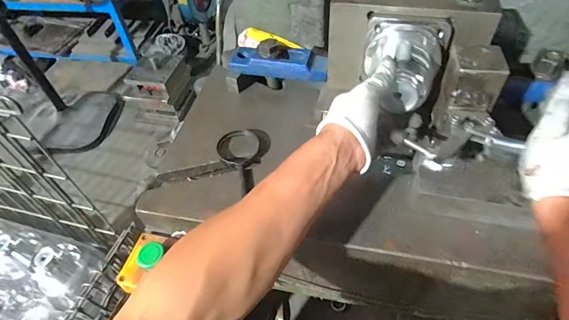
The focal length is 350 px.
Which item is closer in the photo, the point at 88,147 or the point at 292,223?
the point at 292,223

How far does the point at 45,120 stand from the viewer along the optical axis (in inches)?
62.91

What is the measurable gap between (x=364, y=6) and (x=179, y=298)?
387mm

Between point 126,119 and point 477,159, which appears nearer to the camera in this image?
point 477,159

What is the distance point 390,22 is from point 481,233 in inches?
10.80

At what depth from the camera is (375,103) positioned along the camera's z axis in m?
0.366

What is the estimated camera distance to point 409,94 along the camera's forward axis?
15.83 inches

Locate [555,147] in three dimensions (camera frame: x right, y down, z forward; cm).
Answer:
(23.3, -1.0, 30.2)

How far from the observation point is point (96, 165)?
4.987ft

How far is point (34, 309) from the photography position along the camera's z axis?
2.325ft

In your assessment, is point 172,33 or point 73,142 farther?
point 172,33

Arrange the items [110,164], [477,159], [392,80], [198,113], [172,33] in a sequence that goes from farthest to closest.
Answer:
[172,33] > [110,164] > [198,113] > [477,159] > [392,80]

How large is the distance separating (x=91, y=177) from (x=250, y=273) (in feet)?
4.620

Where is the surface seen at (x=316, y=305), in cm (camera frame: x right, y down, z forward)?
(9.9, 45.5, 109.4)

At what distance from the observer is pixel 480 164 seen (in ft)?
1.388

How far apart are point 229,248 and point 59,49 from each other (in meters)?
2.016

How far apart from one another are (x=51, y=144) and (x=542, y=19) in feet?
5.642

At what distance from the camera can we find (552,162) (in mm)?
301

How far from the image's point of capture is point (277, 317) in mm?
1069

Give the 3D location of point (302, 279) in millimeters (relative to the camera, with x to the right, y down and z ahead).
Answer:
(26, 174, 510)

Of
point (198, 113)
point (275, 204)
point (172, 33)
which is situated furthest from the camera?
point (172, 33)

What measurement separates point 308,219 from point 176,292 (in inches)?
5.12

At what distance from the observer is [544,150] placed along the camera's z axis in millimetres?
307
